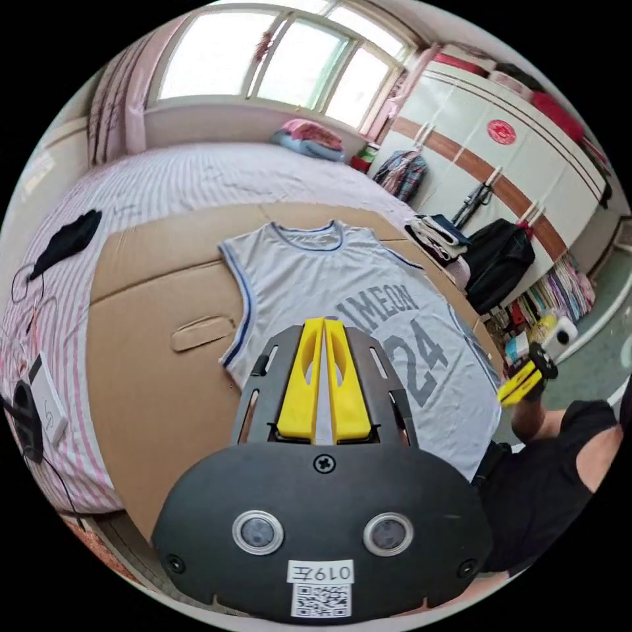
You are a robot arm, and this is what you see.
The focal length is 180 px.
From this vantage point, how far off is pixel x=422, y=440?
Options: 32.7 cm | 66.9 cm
32.7 cm
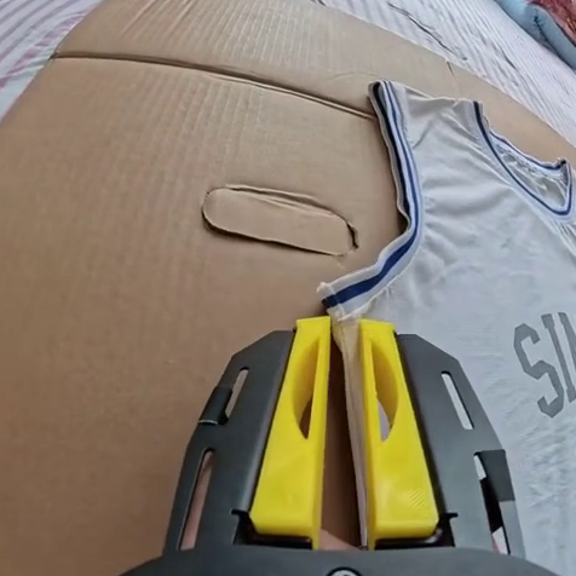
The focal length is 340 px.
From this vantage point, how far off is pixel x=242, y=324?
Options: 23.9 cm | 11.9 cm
23.9 cm
